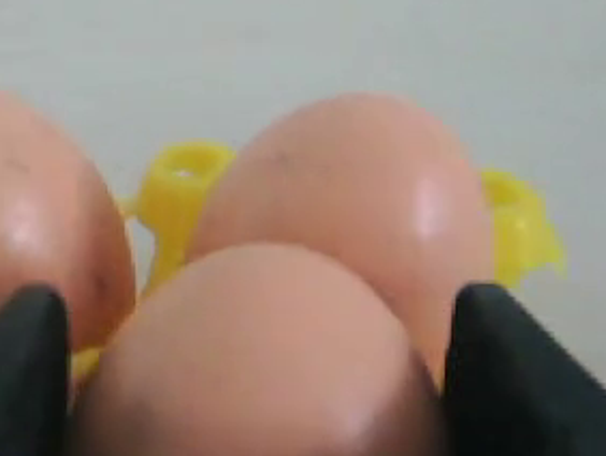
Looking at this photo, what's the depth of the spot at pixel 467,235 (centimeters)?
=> roughly 14.8 centimeters
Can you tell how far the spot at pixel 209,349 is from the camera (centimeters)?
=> roughly 10.3 centimeters
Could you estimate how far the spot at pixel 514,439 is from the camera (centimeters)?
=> roughly 9.9 centimeters
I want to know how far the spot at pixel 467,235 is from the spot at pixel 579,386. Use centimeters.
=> roughly 5.2 centimeters
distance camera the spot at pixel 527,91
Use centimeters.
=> roughly 25.0 centimeters
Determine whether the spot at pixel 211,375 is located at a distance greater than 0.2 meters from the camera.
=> nope
